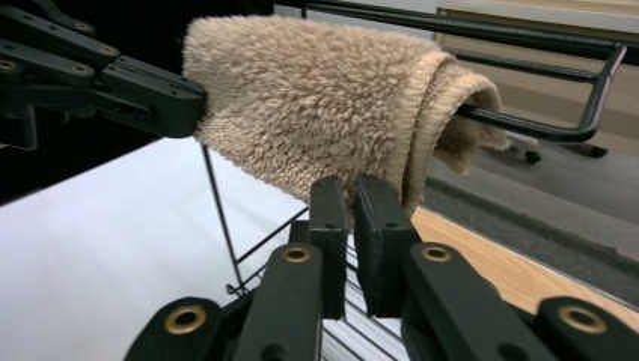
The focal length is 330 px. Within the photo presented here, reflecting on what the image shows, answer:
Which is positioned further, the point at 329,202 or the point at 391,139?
the point at 391,139

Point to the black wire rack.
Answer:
(528,125)

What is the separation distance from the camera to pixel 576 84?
1.037 metres

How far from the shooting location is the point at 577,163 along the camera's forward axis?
4.991 feet

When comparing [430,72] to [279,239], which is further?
[279,239]

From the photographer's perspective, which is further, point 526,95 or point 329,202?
point 526,95

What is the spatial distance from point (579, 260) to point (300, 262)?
1.388m

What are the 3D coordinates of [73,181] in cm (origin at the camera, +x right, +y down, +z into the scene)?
(-37.9, 0.0, 50.2)

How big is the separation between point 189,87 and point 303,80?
62 millimetres

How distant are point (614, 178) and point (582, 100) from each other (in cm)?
64.8

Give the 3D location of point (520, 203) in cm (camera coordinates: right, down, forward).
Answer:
(82.4, 9.2, 132.3)

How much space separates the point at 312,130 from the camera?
12.9 cm

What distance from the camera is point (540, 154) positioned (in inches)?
62.35

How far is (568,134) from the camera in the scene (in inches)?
3.54

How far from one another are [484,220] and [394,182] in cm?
131.3

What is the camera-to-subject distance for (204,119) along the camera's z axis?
0.530 ft

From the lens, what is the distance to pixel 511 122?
0.339 feet

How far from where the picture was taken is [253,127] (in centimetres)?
14.5
